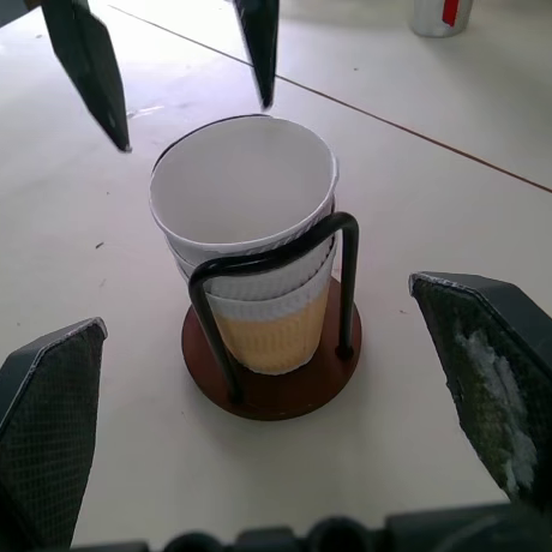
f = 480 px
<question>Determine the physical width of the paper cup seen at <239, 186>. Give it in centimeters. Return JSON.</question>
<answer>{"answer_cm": 7.0}</answer>
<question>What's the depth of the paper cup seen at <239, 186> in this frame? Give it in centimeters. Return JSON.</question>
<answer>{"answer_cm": 19.7}</answer>
